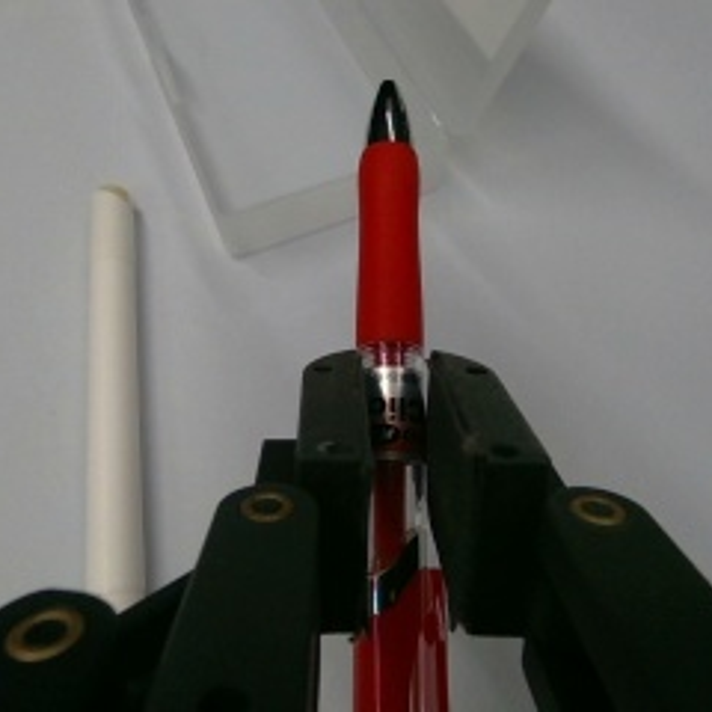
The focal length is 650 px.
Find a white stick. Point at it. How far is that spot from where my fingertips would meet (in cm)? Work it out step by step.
Where the fingertips would meet: at (378, 405), depth ~ 11.2 cm
White stick: at (114, 532), depth ~ 14.8 cm
Forward = object depth - fingertip depth = 14.8 - 11.2 = 3.6 cm
Right of the fingertips ~ -5.8 cm
Down from the fingertips ~ 3.2 cm
Total distance = sqrt(forward**2 + right**2 + down**2) = sqrt(3.6**2 + (-5.8)**2 + 3.2**2) = 7.5 cm
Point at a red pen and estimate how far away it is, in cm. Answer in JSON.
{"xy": [401, 645], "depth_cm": 8.7}
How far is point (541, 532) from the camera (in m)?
0.070
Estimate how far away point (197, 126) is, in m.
0.213
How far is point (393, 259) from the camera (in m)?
0.105
